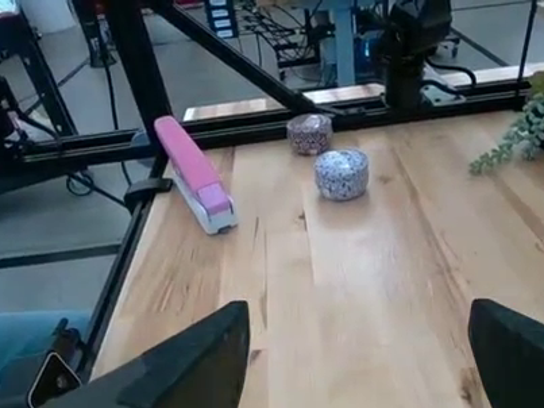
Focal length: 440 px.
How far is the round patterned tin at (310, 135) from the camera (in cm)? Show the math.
Physical size: about 5.8 cm
Edges: (288, 135), (331, 135)
Size in pixels = 331 - 288 = 43 px
Distance = focal length * physical size / size in pixels = 440 * 5.8 / 43 = 59.3 cm
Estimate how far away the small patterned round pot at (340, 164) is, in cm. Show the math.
Physical size: about 5.7 cm
Edges: (316, 174), (367, 174)
Size in pixels = 367 - 316 = 51 px
Distance = focal length * physical size / size in pixels = 440 * 5.7 / 51 = 49.2 cm
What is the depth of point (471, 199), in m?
0.485
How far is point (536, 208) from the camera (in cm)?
46.1
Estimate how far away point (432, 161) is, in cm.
55.8
